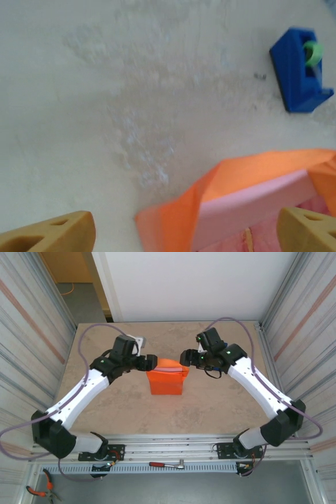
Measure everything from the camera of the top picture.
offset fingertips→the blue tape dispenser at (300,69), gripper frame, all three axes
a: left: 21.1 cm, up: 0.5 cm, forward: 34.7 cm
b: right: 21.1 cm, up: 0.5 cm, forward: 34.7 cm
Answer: b
